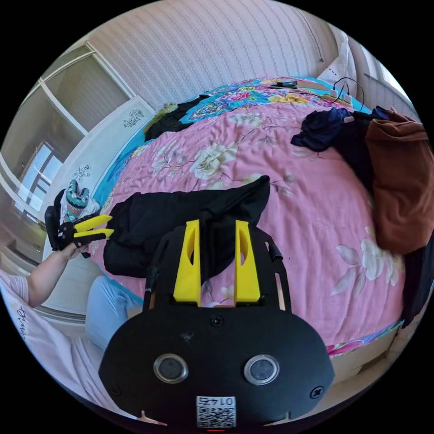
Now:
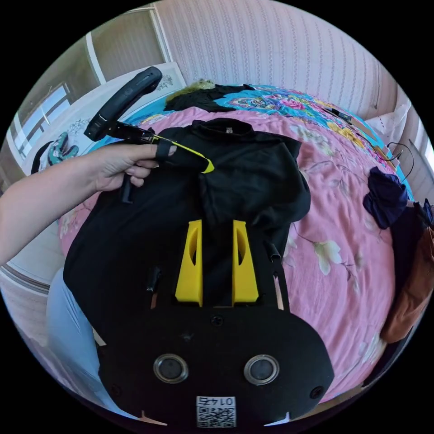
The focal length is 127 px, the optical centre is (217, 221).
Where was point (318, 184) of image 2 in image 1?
[245, 148]
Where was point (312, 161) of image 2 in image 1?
[242, 136]
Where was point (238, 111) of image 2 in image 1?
[195, 124]
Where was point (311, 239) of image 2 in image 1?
[238, 178]
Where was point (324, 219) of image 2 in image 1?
[249, 165]
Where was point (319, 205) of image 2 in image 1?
[244, 159]
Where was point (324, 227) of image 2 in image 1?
[248, 169]
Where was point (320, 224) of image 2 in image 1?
[245, 169]
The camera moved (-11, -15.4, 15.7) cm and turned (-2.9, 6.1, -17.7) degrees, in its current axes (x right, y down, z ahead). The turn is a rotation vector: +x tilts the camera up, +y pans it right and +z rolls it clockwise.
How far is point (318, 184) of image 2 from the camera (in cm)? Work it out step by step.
In image 1: (245, 148)
Lens distortion: too large to triangulate
Depth ≈ 24.1 cm
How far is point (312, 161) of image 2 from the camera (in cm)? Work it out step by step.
In image 1: (242, 136)
Lens distortion: too large to triangulate
Depth ≈ 27.3 cm
